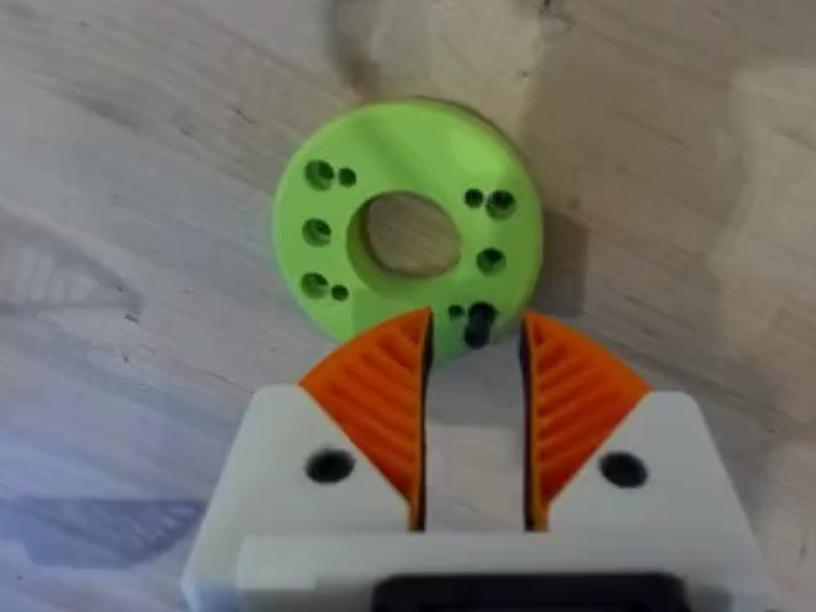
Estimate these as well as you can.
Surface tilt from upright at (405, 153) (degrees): 87
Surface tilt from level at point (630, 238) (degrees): 0
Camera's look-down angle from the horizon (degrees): 63
